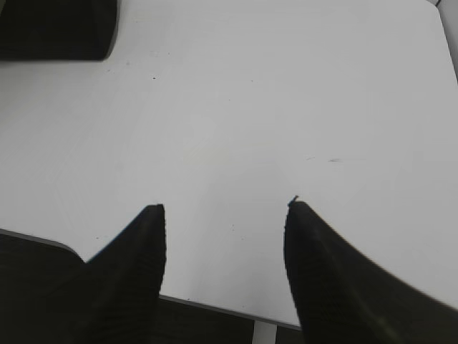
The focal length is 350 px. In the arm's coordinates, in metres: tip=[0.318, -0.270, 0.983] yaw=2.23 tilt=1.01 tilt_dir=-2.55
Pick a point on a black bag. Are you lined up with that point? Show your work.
Black bag: at (39, 29)
Where the gripper would land if lowered straight down: (198, 324)
Error right in the image ≈ -0.189 m
Error up in the image ≈ 0.297 m
Image right, in the arm's axes = (cos(yaw), sin(yaw)) = (cos(2.23), sin(2.23)) = (-0.612, 0.790)
Image up, in the arm's axes = (-sin(yaw), cos(yaw)) = (-0.790, -0.612)
Move = error right × image right + error up × image up = -0.189 × (-0.612, 0.790) + 0.297 × (-0.790, -0.612) = (-0.119, -0.331) m
Goal = tip + move = (0.318, -0.270) + (-0.119, -0.331) = (0.199, -0.601) m
Distance to move = √((-0.119)² + (-0.331)²) = 0.352 m
Lined up (within 0.02 m)? 0.352 ≥ 0.02, so no
